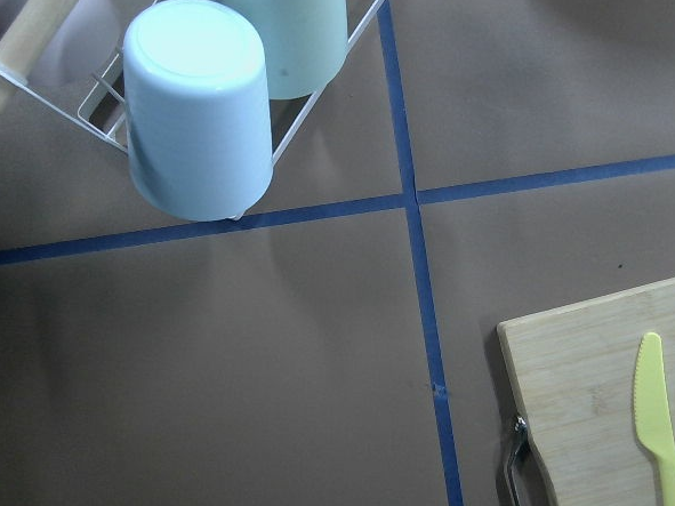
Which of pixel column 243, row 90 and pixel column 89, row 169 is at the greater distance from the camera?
pixel column 89, row 169
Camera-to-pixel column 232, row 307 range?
36.6 cm
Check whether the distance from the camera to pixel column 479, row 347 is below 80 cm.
yep
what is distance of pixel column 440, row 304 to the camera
36.4 cm
